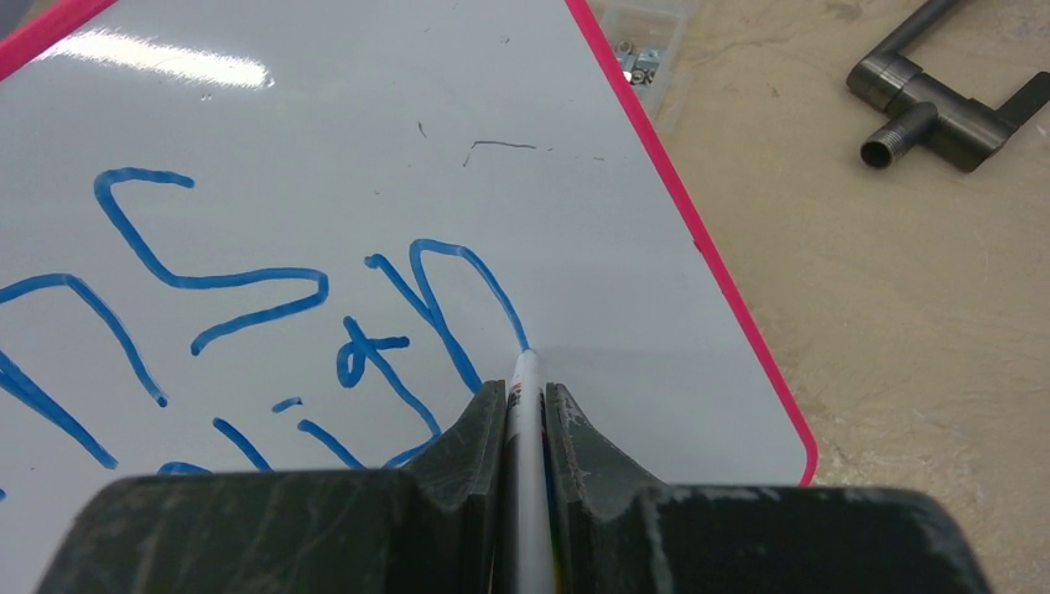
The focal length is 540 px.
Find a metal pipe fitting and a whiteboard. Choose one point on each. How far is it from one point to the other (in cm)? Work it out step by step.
Metal pipe fitting: at (963, 130), depth ≈ 28.9 cm
Whiteboard: at (326, 182), depth ≈ 14.6 cm
Offset in the image plane ≈ 29.7 cm
Depth offset = 28.9 − 14.6 = 14.3 cm
Distance = √(offset in the image plane² + depth offset²) = √(29.7² + 14.3²) = 33.0 cm
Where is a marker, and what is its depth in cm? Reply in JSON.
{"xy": [530, 569], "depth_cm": 7.7}
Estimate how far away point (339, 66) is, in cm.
13.8
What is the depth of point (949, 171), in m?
0.30
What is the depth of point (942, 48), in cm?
32.9
